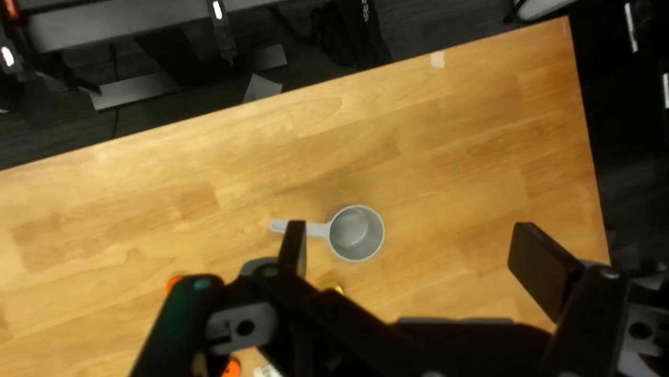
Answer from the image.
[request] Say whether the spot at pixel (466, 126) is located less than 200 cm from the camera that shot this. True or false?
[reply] true
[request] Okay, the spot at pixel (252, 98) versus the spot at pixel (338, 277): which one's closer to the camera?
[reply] the spot at pixel (338, 277)
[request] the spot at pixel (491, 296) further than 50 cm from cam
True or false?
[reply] true
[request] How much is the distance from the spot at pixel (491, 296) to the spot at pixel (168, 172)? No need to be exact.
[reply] around 58 cm
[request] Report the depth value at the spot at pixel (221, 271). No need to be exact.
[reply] around 58 cm
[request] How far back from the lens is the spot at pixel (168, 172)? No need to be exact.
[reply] around 55 cm
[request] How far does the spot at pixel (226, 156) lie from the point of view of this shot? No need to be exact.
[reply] around 57 cm
